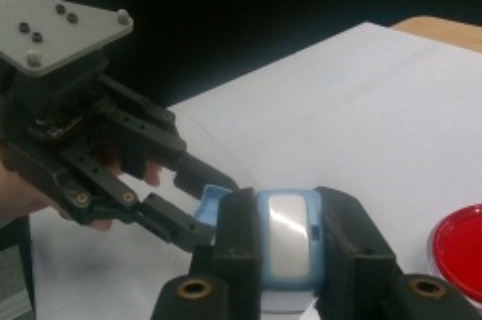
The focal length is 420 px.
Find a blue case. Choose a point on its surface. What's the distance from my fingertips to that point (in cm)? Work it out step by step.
Where the fingertips would meet: at (281, 223), depth ≈ 11.2 cm
Blue case: at (286, 239), depth ≈ 8.9 cm
Ahead = object depth − fingertip depth = 8.9 − 11.2 = -2.3 cm
Right of the fingertips ≈ -0.1 cm
Down from the fingertips ≈ 0.2 cm
Total distance = √(ahead² + right² + down²) = √((-2.3)² + (-0.1)² + 0.2²) = 2.3 cm
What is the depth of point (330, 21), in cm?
69.3
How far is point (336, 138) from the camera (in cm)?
38.9
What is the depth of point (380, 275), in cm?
7.5
